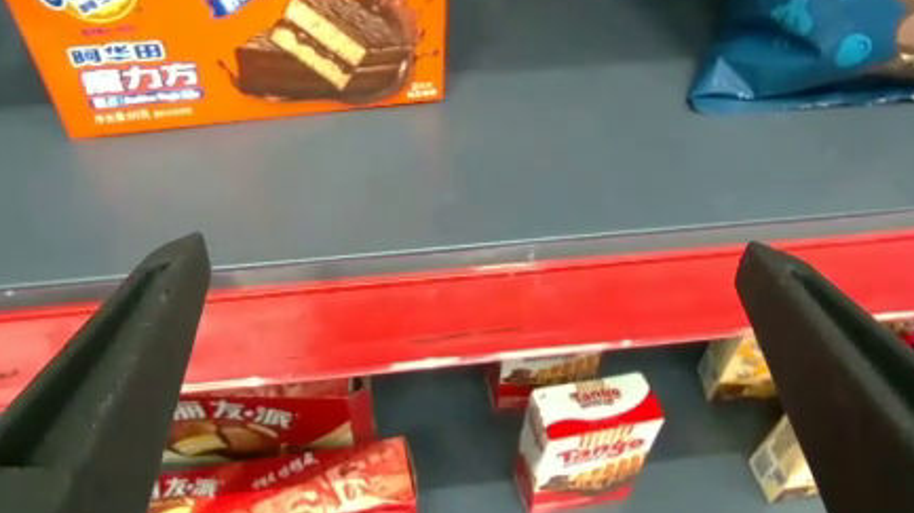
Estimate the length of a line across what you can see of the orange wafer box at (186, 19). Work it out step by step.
Real size ≈ 18.2 cm
Endpoints: (15, 19), (444, 19)
Size in pixels = 444 − 15 = 429 px
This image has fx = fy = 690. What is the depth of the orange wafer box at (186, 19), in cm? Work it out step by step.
Depth = focal length × real size / size in pixels = 690 × 18.2 / 429 = 29.3 cm
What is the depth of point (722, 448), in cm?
69.1
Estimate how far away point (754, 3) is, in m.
0.336
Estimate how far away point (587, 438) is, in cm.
56.1
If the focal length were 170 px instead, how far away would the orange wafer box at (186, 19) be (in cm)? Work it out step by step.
Depth = focal length × real size / size in pixels = 170 × 18.2 / 429 = 7.2 cm
